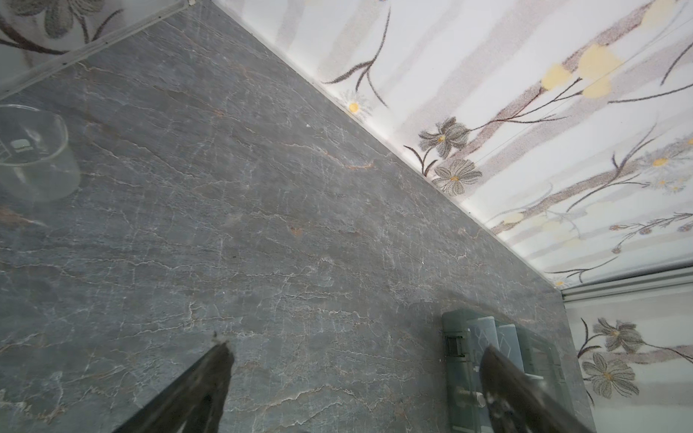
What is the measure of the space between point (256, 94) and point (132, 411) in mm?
361

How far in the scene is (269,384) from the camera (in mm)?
250

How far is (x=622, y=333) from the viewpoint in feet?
2.15

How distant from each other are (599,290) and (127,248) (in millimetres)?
1085

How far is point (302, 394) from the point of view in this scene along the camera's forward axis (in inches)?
10.33

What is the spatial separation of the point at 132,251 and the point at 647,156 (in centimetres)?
81.7

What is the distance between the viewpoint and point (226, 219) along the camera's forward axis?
286 millimetres

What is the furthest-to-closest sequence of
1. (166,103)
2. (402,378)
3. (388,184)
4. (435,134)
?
1. (435,134)
2. (388,184)
3. (402,378)
4. (166,103)

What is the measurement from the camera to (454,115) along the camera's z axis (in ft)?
1.58

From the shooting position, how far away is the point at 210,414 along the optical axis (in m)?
0.09

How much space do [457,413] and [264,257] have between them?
12.98 inches

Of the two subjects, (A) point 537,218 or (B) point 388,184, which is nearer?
(B) point 388,184

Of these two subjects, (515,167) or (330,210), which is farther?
(515,167)

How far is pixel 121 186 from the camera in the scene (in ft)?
0.80

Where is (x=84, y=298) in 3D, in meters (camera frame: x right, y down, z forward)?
(-0.208, 0.061, 0.205)

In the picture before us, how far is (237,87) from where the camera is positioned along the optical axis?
0.36 metres

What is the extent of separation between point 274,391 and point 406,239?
29.1cm

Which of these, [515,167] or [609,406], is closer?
[515,167]

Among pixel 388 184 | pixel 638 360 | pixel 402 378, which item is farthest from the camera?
pixel 638 360

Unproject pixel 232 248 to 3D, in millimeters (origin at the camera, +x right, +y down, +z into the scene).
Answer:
(-124, 33, 278)

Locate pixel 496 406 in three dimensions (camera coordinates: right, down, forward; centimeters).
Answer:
(4.9, 5.7, 8.0)

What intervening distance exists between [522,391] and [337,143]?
0.41 metres

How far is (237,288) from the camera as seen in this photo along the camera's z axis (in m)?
0.27
